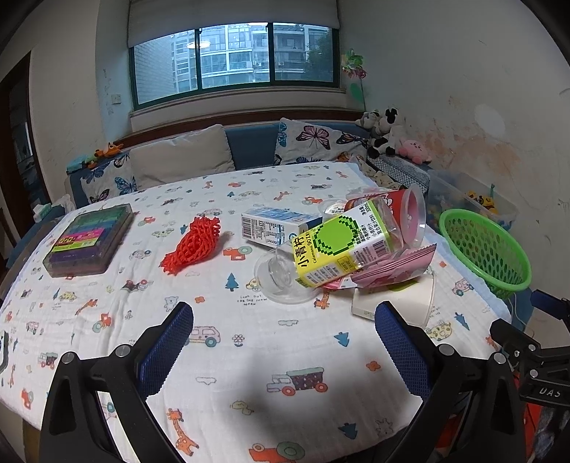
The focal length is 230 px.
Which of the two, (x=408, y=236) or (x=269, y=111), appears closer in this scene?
(x=408, y=236)

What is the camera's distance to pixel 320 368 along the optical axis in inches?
7.42

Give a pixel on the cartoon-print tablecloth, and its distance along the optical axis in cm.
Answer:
(246, 361), 19.7 cm

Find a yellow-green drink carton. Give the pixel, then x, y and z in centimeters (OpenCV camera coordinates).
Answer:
(337, 248), at (5.1, 1.6, 21.4)

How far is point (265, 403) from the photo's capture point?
16.0 centimetres

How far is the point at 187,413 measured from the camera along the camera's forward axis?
14.4cm

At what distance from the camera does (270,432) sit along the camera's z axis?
0.135m

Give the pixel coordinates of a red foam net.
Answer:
(193,244)

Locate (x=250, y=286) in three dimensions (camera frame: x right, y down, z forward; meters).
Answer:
(-0.045, 0.071, 0.285)

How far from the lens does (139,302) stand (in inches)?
10.00

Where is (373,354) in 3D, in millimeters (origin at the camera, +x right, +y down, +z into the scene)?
(93, 127, 196)

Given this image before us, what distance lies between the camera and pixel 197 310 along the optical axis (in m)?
0.250

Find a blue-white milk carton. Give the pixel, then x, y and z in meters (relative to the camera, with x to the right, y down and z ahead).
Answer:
[272, 226], at (-0.018, -0.007, 0.307)

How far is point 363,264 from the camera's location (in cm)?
21.6

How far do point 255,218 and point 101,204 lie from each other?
2.001ft

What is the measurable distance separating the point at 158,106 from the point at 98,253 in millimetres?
1879

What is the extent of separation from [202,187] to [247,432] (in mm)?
556

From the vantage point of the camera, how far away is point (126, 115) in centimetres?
144.2

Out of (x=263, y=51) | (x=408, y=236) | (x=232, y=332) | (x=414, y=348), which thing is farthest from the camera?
(x=263, y=51)

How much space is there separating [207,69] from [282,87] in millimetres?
735

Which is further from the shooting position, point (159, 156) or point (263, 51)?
point (263, 51)
